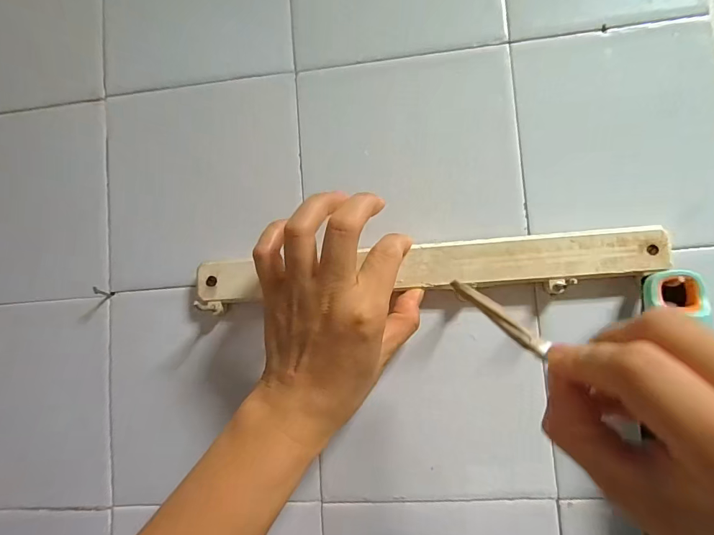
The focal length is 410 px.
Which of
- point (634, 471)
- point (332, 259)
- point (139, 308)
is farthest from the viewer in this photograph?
point (139, 308)

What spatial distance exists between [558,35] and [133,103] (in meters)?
0.325

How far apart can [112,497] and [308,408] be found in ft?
0.621

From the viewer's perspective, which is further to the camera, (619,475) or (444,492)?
(444,492)

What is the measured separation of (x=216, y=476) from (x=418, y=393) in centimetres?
13.7

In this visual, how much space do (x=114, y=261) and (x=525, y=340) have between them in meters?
0.295

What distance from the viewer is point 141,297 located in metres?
0.306

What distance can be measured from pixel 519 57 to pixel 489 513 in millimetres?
312

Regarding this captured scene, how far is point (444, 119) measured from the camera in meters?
0.291

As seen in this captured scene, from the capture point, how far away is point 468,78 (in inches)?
11.28

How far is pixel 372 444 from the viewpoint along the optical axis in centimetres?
28.1

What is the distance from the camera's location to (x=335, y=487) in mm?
279

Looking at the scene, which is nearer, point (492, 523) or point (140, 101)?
point (492, 523)

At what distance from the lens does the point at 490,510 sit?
267 mm

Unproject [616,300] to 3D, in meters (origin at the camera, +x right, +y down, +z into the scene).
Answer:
(0.169, 0.022, 0.265)

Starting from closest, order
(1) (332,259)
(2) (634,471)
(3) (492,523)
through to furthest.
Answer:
(2) (634,471) → (1) (332,259) → (3) (492,523)

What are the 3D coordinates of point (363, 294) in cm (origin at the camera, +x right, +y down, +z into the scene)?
(0.4, 1.5, 22.0)

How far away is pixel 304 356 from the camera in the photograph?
22.6cm

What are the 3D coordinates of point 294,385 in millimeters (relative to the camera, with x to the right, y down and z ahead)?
(-35, 66, 227)

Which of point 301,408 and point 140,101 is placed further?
point 140,101

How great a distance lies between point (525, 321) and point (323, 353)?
142 millimetres

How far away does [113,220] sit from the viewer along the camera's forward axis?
1.030 feet

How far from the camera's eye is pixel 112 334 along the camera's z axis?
0.306 meters
